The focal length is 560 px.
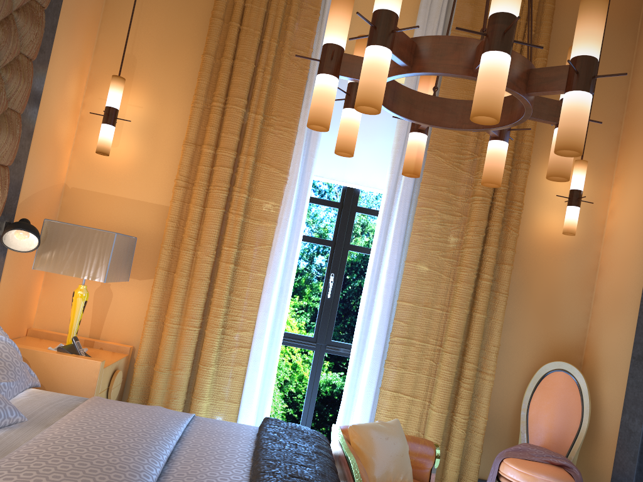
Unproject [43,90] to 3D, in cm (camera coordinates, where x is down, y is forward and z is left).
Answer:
(-97, 332, 166)

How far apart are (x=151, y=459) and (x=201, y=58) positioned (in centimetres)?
273

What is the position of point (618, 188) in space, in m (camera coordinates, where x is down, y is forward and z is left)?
(-0.47, 4.09, -2.18)

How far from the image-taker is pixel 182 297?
3.71 m

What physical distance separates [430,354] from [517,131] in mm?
1687

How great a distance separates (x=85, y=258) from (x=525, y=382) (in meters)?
3.12

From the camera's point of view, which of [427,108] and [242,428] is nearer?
[427,108]

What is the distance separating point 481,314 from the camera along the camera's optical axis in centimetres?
383

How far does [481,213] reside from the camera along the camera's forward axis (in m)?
3.86

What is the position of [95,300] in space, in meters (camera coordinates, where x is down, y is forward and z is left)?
(0.33, 3.88, 1.57)

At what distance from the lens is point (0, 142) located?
281 centimetres

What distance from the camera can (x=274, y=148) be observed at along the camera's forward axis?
3838 mm

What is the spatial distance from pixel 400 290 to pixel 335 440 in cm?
128

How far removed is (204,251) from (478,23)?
253cm

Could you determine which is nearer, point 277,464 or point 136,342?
point 277,464

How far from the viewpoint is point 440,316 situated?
390 cm

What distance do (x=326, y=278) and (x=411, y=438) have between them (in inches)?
58.0

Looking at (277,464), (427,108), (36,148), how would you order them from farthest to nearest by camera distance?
(36,148) > (427,108) > (277,464)

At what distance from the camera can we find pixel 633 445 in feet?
11.0

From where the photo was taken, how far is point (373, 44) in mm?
1759

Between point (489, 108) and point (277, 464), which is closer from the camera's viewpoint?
point (489, 108)

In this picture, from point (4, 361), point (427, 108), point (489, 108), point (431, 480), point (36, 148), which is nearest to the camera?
point (489, 108)

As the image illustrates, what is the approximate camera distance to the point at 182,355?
3.68 meters
